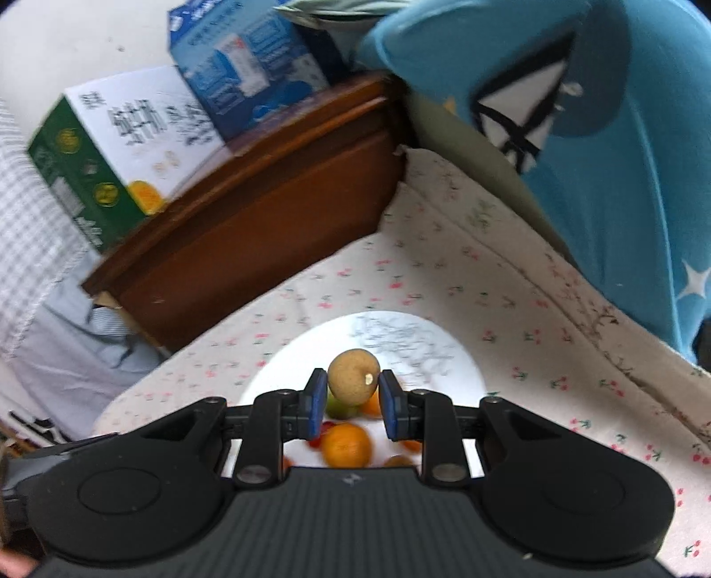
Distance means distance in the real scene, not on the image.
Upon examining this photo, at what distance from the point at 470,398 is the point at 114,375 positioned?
67.4 cm

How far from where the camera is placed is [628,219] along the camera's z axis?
92mm

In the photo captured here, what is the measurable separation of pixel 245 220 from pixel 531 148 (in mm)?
312

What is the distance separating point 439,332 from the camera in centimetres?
24.1

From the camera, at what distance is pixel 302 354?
11.55 inches

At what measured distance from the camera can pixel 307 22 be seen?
0.317 meters

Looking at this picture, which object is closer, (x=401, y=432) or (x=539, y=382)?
(x=401, y=432)

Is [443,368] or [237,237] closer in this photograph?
[443,368]

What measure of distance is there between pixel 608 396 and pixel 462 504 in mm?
173

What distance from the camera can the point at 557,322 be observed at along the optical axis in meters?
0.186

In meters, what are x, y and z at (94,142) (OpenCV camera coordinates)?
(-0.283, -0.172, 0.251)

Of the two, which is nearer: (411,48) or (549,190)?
(549,190)

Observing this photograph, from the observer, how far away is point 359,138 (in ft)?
1.064

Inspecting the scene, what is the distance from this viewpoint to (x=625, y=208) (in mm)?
91

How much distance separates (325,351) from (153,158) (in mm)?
336

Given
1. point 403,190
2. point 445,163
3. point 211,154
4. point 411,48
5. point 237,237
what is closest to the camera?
point 411,48

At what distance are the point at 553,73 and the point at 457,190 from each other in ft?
0.520

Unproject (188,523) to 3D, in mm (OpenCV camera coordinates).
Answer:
(-27, 36, 40)

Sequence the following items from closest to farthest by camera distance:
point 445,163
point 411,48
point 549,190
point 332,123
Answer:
point 549,190
point 411,48
point 445,163
point 332,123

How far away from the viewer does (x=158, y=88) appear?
37.7 cm

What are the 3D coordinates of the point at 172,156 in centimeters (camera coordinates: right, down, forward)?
(-25.4, -20.2, 39.0)

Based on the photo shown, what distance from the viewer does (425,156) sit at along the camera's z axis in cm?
29.4

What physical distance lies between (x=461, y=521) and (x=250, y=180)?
1.170ft
